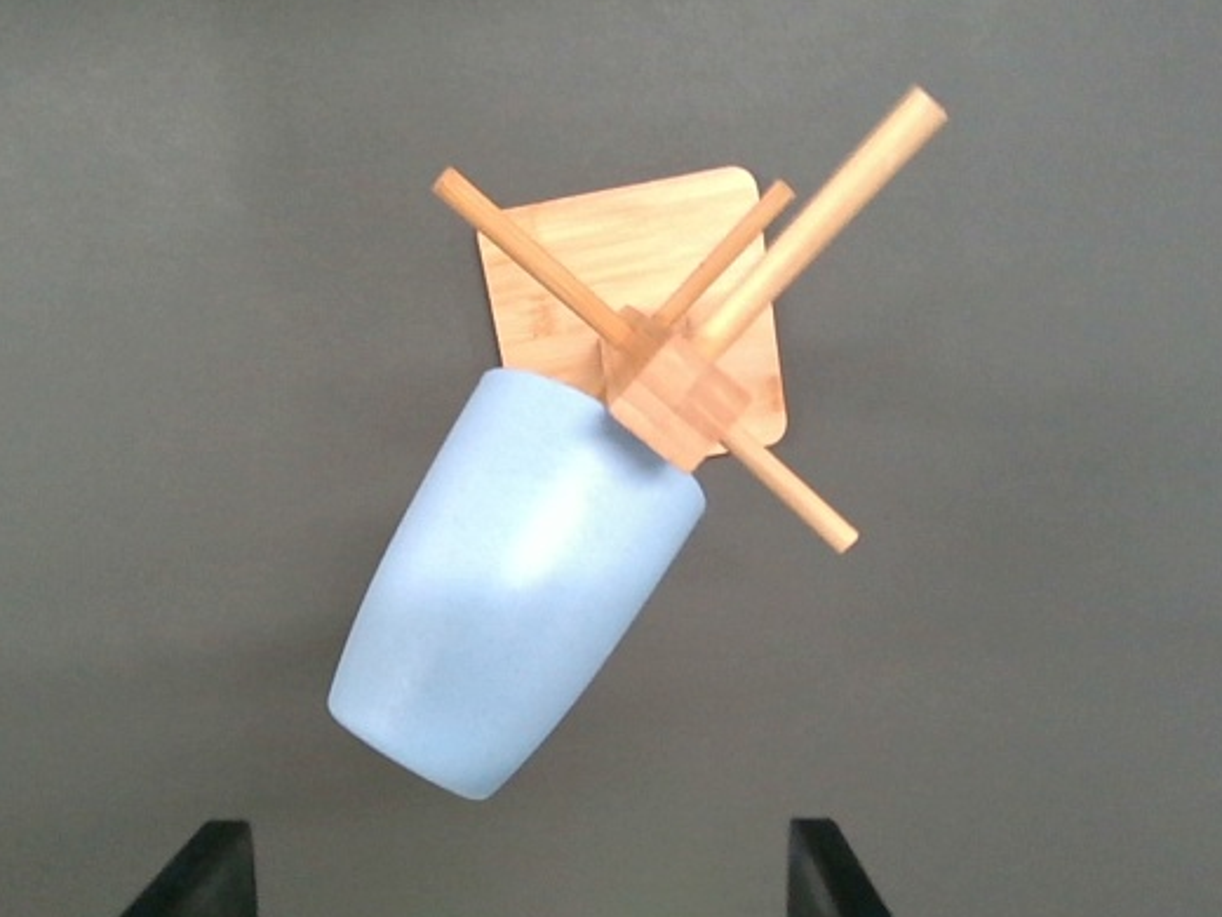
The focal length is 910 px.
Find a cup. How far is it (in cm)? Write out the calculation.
Pixel: (544, 525)
Edges: (401, 522), (609, 650)
Size in the image = sqrt((609 - 401)^2 + (650 - 522)^2) = 244 px
Physical size: about 6.8 cm
Depth = focal length * physical size / size in the image = 910 * 6.8 / 244 = 25.4 cm
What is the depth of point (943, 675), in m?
0.594
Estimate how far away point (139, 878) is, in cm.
64.3
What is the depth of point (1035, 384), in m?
0.547
